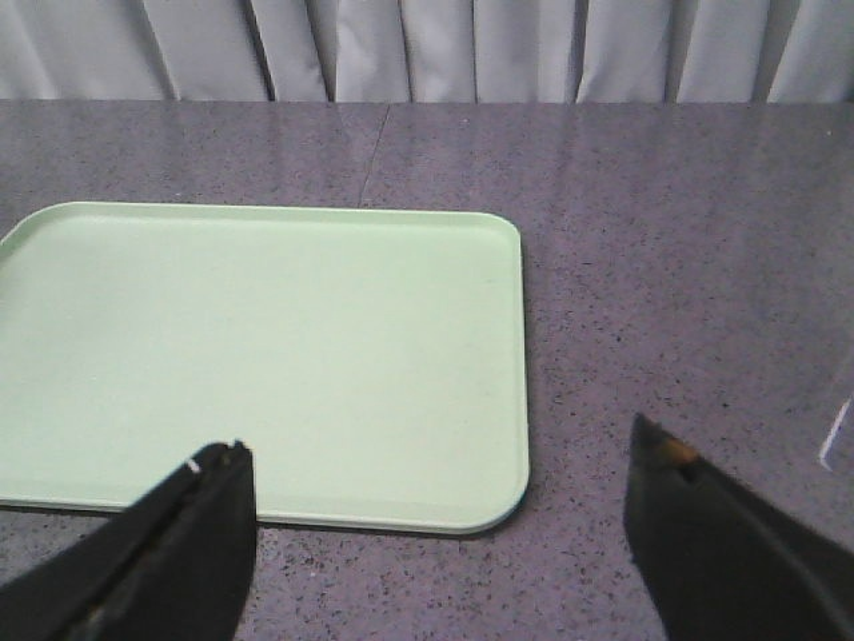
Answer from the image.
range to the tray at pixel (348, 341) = 0.405 meters.
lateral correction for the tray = Left.
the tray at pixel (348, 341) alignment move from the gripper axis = 0.051 meters to the left, 0.092 meters down.
